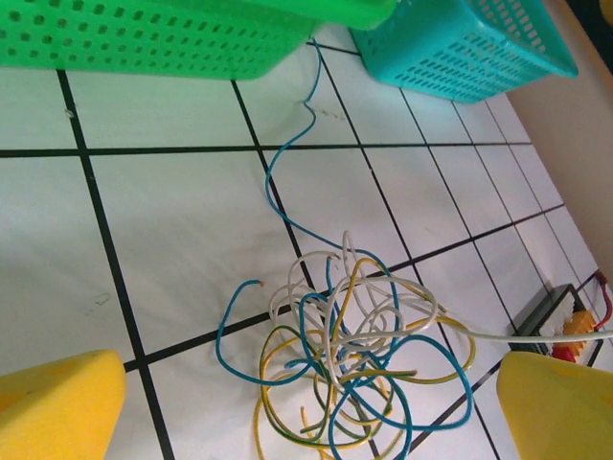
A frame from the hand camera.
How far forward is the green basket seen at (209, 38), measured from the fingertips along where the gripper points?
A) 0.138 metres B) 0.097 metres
A)
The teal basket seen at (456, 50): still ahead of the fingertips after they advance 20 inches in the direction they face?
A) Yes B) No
B)
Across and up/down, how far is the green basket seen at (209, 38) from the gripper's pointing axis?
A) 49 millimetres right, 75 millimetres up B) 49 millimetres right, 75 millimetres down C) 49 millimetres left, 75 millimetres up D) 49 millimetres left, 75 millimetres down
C)
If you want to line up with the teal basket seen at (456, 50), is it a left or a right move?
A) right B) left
A)
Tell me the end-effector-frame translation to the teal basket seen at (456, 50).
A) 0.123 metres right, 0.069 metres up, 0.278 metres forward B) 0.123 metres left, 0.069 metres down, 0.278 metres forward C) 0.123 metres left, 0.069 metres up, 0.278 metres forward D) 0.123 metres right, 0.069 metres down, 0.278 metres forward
A)
